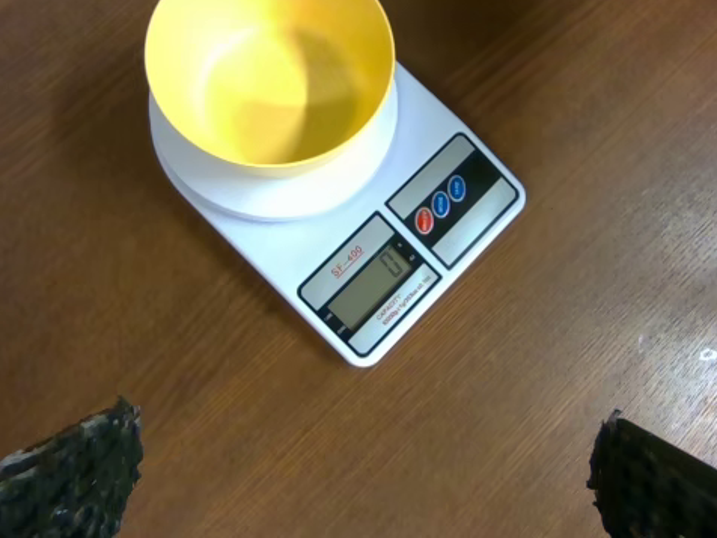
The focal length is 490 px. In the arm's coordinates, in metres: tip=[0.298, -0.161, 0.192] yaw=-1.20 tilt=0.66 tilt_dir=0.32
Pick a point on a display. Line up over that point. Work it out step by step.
Display: pixel (378, 279)
Going straight down, the gripper lands at: (359, 390)
Error right in the image ~ 0.010 m
Error up in the image ~ 0.064 m
Image right, in the arm's axes = (cos(yaw), sin(yaw)) = (cos(-1.20), sin(-1.20)) = (0.362, -0.932)
Image up, in the arm's axes = (-sin(yaw), cos(yaw)) = (0.932, 0.362)
Move = error right * image right + error up * image up = 0.010 * (0.362, -0.932) + 0.064 * (0.932, 0.362) = (0.063, 0.014) m
Goal = tip + move = (0.298, -0.161) + (0.063, 0.014) = (0.361, -0.147) m
Distance to move = sqrt(0.063**2 + 0.014**2) = 0.065 m
Lined up to begin with (within 0.02 m)? 0.065 >= 0.02, so no
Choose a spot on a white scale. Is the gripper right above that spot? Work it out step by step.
White scale: pixel (362, 234)
Going straight down, the gripper lands at: (359, 390)
Error right in the image ~ 0.001 m
Error up in the image ~ 0.090 m
Image right, in the arm's axes = (cos(yaw), sin(yaw)) = (cos(-1.20), sin(-1.20)) = (0.362, -0.932)
Image up, in the arm's axes = (-sin(yaw), cos(yaw)) = (0.932, 0.362)
Move = error right * image right + error up * image up = 0.001 * (0.362, -0.932) + 0.090 * (0.932, 0.362) = (0.084, 0.032) m
Goal = tip + move = (0.298, -0.161) + (0.084, 0.032) = (0.382, -0.129) m
Distance to move = sqrt(0.084**2 + 0.032**2) = 0.090 m
Lined up (within 0.02 m)? 0.090 >= 0.02, so no
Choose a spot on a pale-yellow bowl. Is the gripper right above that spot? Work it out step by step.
Pale-yellow bowl: pixel (271, 64)
Going straight down, the gripper lands at: (359, 390)
Error right in the image ~ -0.053 m
Error up in the image ~ 0.183 m
Image right, in the arm's axes = (cos(yaw), sin(yaw)) = (cos(-1.20), sin(-1.20)) = (0.362, -0.932)
Image up, in the arm's axes = (-sin(yaw), cos(yaw)) = (0.932, 0.362)
Move = error right * image right + error up * image up = -0.053 * (0.362, -0.932) + 0.183 * (0.932, 0.362) = (0.151, 0.116) m
Goal = tip + move = (0.298, -0.161) + (0.151, 0.116) = (0.449, -0.045) m
Distance to move = sqrt(0.151**2 + 0.116**2) = 0.190 m
Lined up (within 0.02 m)? 0.190 >= 0.02, so no
